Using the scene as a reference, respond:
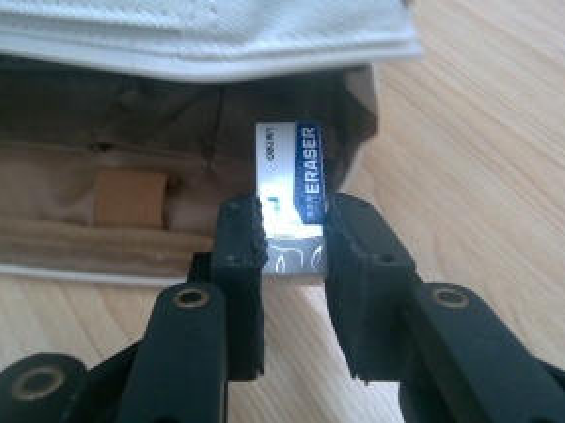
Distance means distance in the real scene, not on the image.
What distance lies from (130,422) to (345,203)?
0.066 meters

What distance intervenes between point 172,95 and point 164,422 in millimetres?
152

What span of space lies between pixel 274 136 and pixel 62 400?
2.90 inches

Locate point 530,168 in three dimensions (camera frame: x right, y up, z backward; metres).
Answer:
(0.093, 0.016, -0.165)

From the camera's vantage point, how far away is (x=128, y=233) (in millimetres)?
150

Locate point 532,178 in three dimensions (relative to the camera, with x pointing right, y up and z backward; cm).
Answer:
(9.2, 1.2, -16.3)

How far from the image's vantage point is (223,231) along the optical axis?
3.34 inches

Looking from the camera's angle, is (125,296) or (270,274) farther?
(125,296)

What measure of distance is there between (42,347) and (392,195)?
0.131 metres

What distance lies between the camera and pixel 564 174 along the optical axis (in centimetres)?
16.4

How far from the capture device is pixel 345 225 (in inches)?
3.48

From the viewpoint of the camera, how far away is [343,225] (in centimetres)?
8.9

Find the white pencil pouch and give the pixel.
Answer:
(136,28)

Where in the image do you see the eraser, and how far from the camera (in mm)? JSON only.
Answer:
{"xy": [292, 189], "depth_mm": 99}

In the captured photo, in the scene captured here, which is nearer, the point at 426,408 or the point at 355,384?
the point at 426,408

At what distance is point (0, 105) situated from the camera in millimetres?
174

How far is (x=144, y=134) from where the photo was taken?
0.167 metres

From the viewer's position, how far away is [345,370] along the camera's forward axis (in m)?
0.133

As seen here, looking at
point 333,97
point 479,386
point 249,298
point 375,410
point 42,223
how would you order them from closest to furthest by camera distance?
point 479,386, point 249,298, point 375,410, point 42,223, point 333,97
